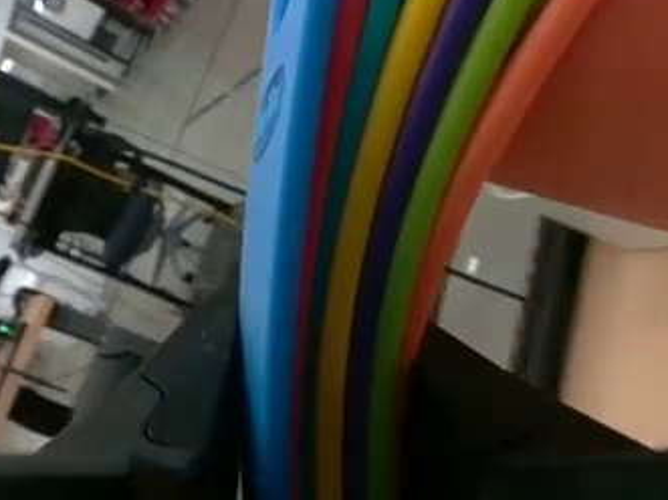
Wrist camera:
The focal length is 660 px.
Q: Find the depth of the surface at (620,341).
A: approx. 0.33 m
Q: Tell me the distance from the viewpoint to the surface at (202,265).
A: approx. 3.17 m
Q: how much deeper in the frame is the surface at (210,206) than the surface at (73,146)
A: approx. 0.58 m
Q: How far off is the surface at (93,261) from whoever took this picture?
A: approx. 2.92 m
